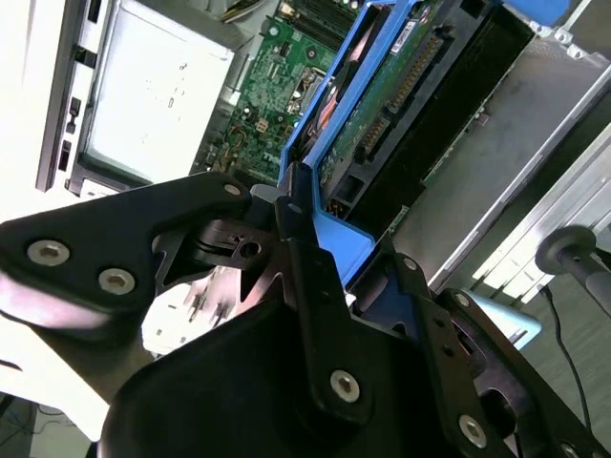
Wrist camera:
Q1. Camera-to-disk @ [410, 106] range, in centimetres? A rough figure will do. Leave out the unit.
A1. 13

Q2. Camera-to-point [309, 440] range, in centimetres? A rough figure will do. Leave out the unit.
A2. 6

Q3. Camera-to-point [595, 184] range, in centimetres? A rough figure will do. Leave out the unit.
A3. 49

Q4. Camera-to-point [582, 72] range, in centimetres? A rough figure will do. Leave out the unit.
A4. 30

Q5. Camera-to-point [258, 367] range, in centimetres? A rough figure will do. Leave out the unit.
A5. 7

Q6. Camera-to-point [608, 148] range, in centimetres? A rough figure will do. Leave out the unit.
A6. 46

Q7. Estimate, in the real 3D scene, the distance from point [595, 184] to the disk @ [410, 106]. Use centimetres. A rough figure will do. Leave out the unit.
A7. 50

